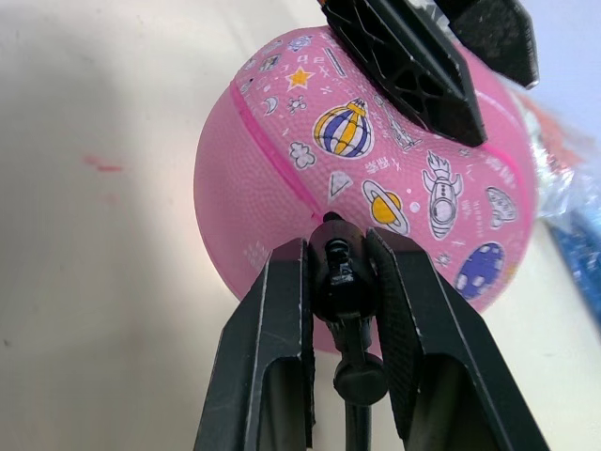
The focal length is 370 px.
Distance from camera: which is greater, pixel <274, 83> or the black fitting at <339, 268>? Pixel <274, 83>.
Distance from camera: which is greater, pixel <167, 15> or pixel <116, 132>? Pixel <167, 15>.
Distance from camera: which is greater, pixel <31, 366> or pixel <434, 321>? Pixel <31, 366>.
